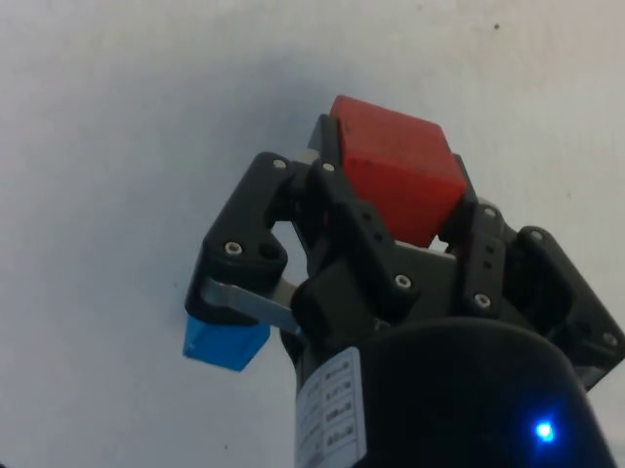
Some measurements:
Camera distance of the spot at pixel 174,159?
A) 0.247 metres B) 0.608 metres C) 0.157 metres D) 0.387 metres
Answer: D
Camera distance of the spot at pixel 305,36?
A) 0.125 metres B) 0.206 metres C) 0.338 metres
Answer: C
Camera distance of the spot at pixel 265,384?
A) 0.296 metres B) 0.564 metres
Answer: B
